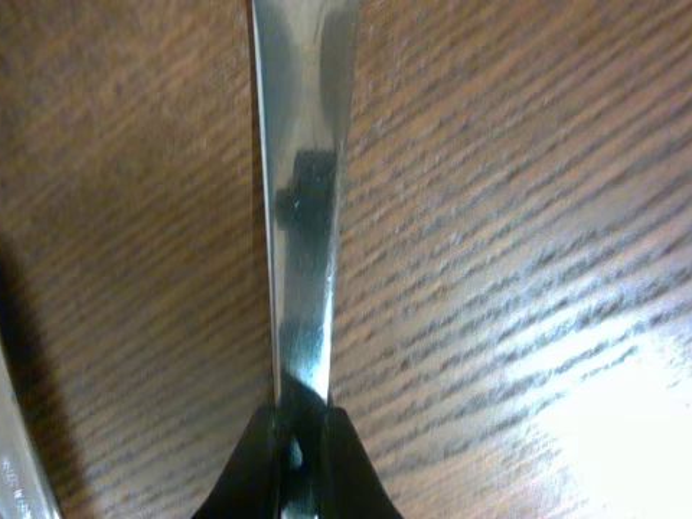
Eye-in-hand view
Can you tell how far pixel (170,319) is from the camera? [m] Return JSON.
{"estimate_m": 0.092}

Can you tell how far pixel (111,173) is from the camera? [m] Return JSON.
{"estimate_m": 0.085}

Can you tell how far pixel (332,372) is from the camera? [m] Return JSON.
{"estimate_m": 0.097}

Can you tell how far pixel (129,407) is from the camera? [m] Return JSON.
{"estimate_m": 0.095}

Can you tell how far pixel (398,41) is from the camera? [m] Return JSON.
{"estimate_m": 0.085}

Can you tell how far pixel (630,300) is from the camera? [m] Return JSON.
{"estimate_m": 0.098}

